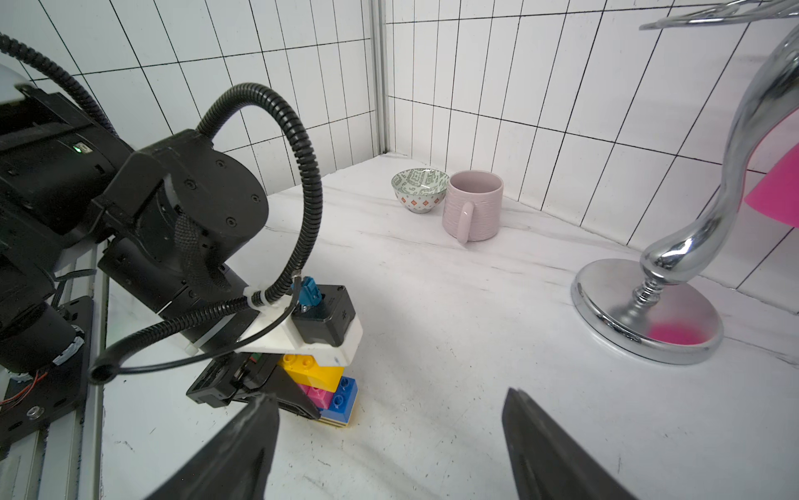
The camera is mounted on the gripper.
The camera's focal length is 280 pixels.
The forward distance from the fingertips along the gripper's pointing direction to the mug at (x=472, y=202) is 37 cm.
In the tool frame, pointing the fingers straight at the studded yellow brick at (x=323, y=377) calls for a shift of 6 cm to the left and 11 cm down.
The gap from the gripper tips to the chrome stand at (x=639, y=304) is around 40 cm.
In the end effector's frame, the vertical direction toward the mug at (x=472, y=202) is down.
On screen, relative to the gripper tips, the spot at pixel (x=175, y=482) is lower.
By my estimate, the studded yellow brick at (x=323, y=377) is 23 cm from the camera.
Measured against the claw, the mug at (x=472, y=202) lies right.
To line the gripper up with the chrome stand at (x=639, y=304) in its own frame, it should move 31 cm to the right and 12 cm down.
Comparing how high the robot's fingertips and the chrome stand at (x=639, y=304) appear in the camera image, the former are lower.
